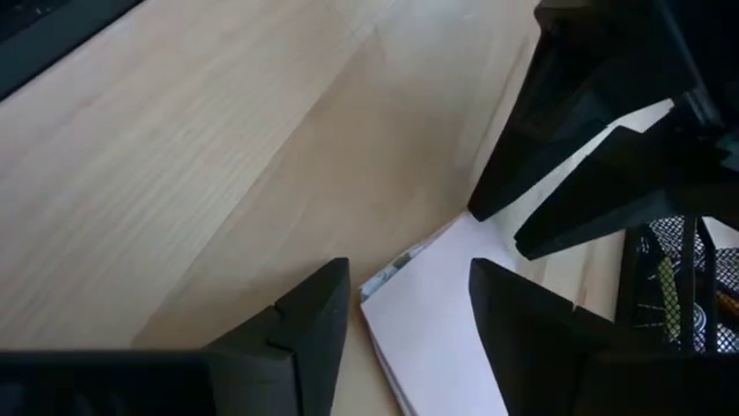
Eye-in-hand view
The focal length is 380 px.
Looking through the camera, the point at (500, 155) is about 127 mm away.
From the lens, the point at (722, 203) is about 109 mm away.
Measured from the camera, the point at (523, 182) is 125 mm away.
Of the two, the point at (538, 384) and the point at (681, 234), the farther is the point at (681, 234).
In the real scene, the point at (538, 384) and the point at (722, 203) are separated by 89 mm, point to point.
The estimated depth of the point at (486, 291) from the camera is 90 mm.
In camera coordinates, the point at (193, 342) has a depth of 86 mm.
